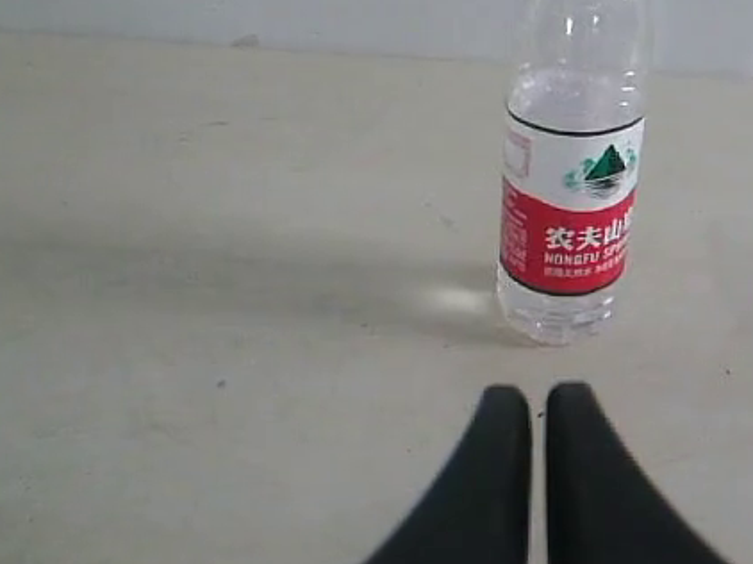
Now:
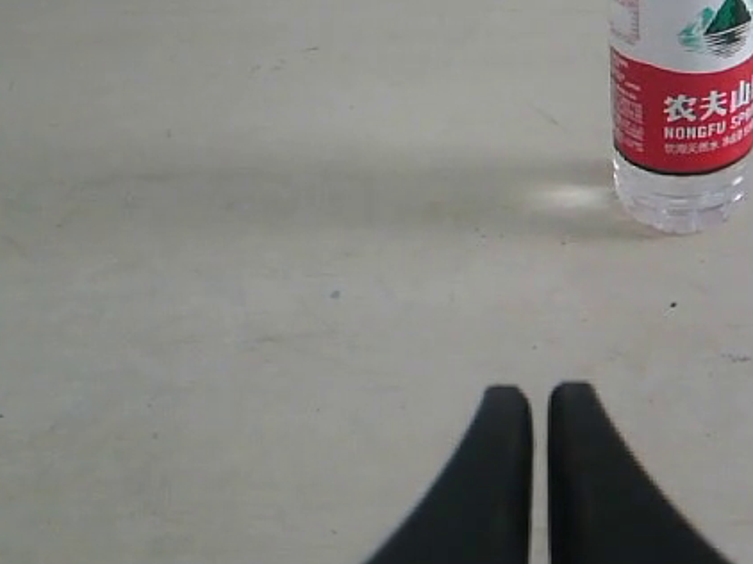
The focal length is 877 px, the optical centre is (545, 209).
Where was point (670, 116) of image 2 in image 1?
[550, 244]
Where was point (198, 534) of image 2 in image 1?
out of view
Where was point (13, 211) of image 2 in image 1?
out of view
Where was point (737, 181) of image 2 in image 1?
[607, 301]
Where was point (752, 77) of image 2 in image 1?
[624, 215]
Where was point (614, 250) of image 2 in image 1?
[491, 356]
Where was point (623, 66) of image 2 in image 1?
[513, 196]
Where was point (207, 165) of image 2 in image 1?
[100, 237]
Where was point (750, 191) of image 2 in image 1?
[617, 310]
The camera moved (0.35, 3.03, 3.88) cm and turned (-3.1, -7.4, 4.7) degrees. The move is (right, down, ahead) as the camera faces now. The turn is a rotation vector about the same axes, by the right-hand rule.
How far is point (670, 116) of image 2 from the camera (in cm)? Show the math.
Same point in image 1: (550, 244)
Lens distortion: small
Corrected for the turn = (550, 244) rotated by (3.1, 7.4, -4.7) degrees = (665, 191)
Disparity in y = 191 - 116 = 75 px
Pixels from centre = 191 - 209 = -18 px
Depth = (focal length · move down - pixels from centre · move ahead) / disparity = (877 · 3.03 - (-18) · 3.88) / 75 = (2657.31 - (-69.84)) / 75 = 2727.15 / 75 = 36.4 cm
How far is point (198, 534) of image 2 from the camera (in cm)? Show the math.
Same point in image 1: out of view, so can't triangulate
Estimated depth ≈ 30.0 cm
